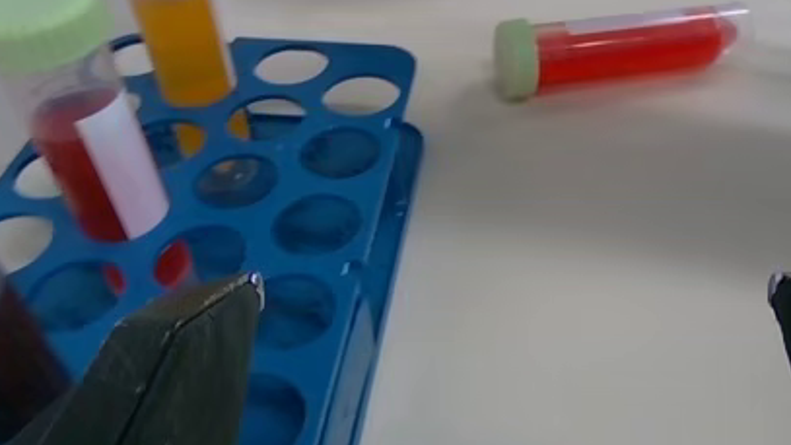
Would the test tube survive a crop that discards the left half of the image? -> yes
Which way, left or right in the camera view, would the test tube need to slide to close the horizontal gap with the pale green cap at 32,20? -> left
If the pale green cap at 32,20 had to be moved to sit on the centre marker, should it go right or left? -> right
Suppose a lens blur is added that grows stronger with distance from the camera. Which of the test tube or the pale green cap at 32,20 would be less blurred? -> the pale green cap
